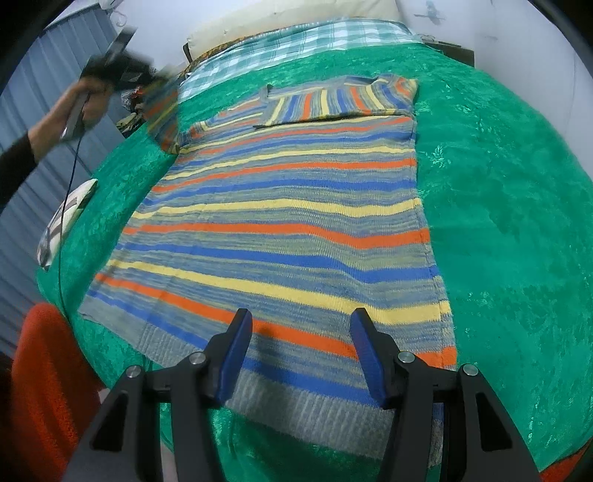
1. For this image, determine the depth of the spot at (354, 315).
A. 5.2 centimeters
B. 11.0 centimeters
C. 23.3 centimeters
B
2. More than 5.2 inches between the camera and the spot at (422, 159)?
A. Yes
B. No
A
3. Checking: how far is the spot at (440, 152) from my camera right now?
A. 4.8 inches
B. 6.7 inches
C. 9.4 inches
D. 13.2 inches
B
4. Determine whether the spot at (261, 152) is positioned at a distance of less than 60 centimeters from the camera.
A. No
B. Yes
B
